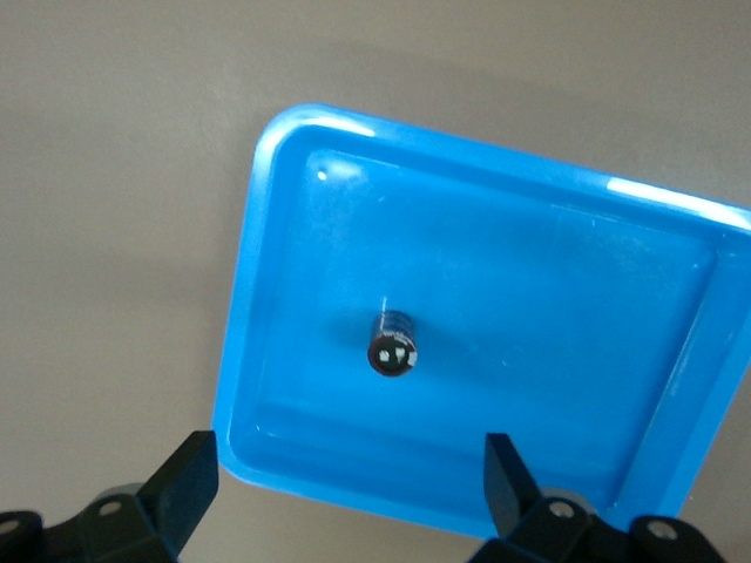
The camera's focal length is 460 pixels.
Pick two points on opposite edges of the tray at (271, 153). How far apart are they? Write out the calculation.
True size ≈ 26.4 cm
Edge pixels: (439, 528), (527, 153)
Size in pixels = √((527 - 439)² + (528 - 153)²) = 385 px
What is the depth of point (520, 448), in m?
0.34
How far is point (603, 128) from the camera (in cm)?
28.7
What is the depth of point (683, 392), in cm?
31.2
